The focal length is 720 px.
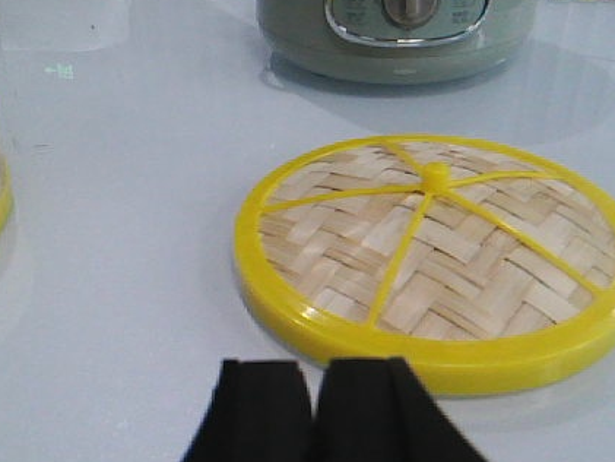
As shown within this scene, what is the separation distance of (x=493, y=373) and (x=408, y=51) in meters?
0.310

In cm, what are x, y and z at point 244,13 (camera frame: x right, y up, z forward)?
(-6.8, 23.5, 77.8)

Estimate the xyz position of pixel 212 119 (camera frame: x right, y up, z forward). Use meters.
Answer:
(-0.074, 0.087, 0.560)

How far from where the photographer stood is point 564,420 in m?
0.310

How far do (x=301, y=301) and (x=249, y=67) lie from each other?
0.358 meters

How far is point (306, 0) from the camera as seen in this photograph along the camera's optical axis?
0.559 metres

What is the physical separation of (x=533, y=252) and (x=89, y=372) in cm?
22.1

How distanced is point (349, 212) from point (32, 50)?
444mm

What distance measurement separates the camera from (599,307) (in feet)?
1.111

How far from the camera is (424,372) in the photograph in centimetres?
31.3

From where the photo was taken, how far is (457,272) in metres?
0.347

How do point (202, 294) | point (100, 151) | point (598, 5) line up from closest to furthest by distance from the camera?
point (202, 294)
point (100, 151)
point (598, 5)

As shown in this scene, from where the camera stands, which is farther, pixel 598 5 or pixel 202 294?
pixel 598 5

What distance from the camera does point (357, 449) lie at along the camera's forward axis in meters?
0.092

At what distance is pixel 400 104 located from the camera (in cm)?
58.1

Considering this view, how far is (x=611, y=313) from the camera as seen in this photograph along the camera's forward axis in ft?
1.107

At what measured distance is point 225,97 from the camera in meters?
0.595

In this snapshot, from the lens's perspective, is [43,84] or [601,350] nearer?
[601,350]

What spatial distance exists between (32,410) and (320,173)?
0.679 feet

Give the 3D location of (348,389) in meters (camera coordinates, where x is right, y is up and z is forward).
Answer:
(0.006, -0.023, 0.105)

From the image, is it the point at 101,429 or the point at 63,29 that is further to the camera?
the point at 63,29

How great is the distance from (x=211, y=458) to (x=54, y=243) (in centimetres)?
36.0

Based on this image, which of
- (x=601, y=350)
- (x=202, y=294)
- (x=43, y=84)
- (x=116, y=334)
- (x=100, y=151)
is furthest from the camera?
(x=43, y=84)
